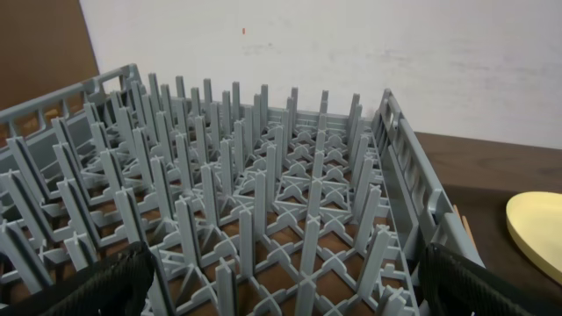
For the surface at 436,225 versus the surface at 244,158, closer to the camera is the surface at 436,225.
Measured in 3D, the distance from the surface at 244,158 to the surface at 360,156 is 0.169 m.
Of the surface at 300,159 and the surface at 103,225, the camera is farther from the surface at 300,159.
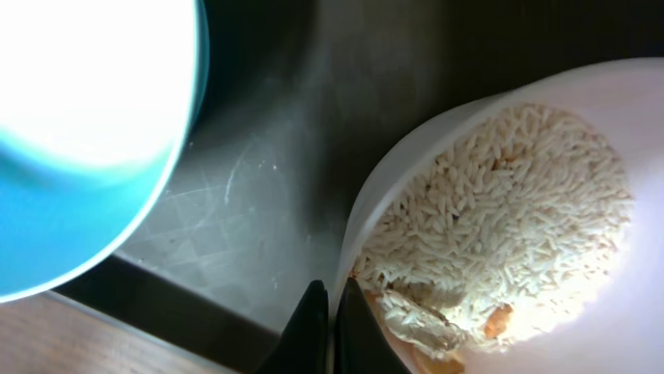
Measured in 3D, the distance from the surface at 481,202 to the blue bowl at 72,124 is 0.133 m.
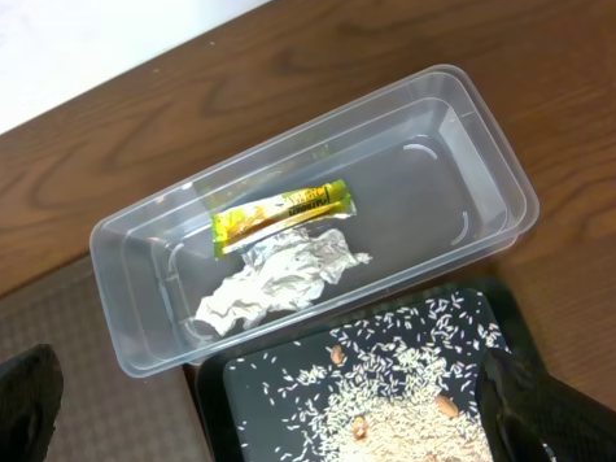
Measured in 3D, the distance from the yellow-green foil wrapper at 280,210 to the flat black tray at 240,400 is 0.182 m.
